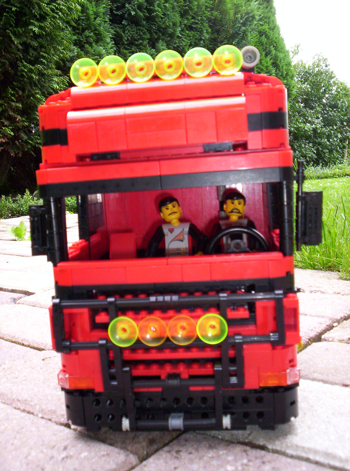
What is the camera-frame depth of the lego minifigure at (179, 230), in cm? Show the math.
Opposite edges: (149, 240), (207, 240)
Physical size across the view ≈ 3.9 cm
Apparent size = 207 - 149 = 58 px
Focal length ≈ 500 px
Distance from the camera = focal length · physical size / apparent size = 500 · 3.9 / 58 = 33.6 cm
